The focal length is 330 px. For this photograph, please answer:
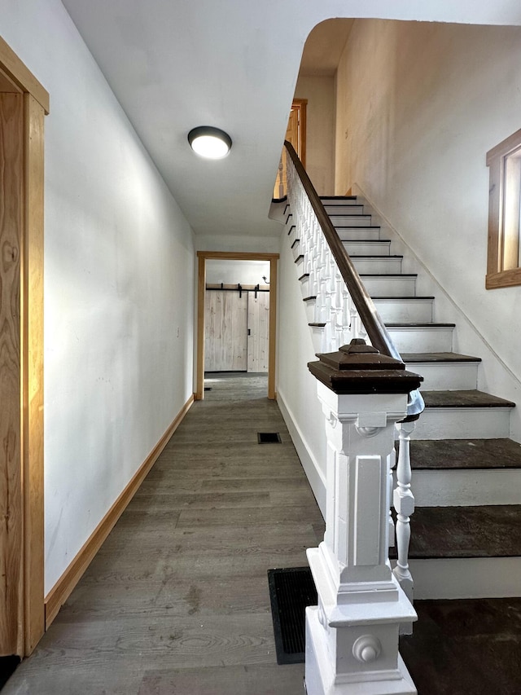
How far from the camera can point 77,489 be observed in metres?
1.44

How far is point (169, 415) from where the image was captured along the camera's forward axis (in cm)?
321

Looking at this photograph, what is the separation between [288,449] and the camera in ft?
9.55

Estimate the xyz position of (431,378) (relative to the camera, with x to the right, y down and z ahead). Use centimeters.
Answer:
(101, 18, 195)

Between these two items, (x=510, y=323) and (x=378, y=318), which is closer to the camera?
(x=378, y=318)

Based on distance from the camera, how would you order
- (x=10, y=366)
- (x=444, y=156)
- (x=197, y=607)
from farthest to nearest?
1. (x=444, y=156)
2. (x=197, y=607)
3. (x=10, y=366)

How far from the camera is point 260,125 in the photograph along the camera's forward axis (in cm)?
201

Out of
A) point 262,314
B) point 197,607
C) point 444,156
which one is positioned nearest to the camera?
point 197,607

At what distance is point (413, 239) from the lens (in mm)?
2768

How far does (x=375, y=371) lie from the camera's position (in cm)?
73

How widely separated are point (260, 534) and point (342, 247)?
155 cm

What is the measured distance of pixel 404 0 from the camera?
1262 millimetres

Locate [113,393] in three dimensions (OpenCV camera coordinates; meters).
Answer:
(-0.82, 0.26, 1.84)

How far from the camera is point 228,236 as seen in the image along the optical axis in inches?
181

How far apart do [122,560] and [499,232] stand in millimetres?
2572

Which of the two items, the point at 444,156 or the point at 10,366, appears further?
the point at 444,156

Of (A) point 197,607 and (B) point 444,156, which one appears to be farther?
(B) point 444,156

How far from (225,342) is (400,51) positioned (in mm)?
5268

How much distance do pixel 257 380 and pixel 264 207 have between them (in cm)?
357

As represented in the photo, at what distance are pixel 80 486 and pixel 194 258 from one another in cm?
362

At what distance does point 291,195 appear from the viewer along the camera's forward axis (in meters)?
3.29

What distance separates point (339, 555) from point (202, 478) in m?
1.80

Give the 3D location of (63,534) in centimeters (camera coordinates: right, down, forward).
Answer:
(-80, 75, 133)
